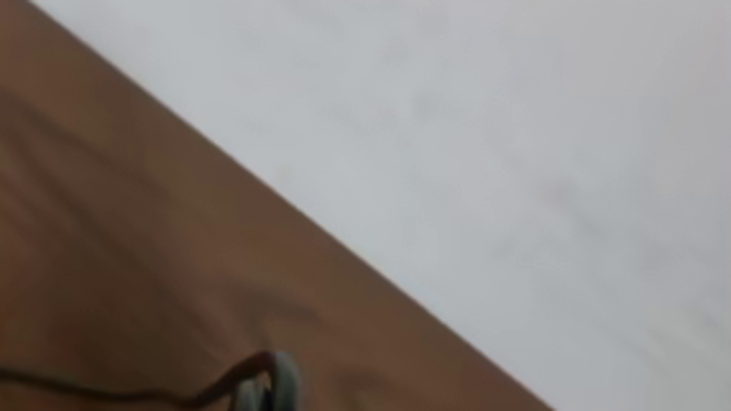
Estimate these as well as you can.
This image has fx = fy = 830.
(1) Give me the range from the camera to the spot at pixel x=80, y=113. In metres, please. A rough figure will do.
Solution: 0.55 metres
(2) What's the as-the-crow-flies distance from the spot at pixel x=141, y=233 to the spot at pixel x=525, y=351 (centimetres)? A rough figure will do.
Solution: 30 centimetres
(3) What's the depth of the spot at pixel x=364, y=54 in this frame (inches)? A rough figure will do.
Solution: 21 inches
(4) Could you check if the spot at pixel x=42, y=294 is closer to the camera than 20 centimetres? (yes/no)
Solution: No
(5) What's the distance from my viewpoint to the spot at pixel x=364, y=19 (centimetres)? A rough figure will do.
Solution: 51 centimetres
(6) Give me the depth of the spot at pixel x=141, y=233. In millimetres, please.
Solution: 522 millimetres
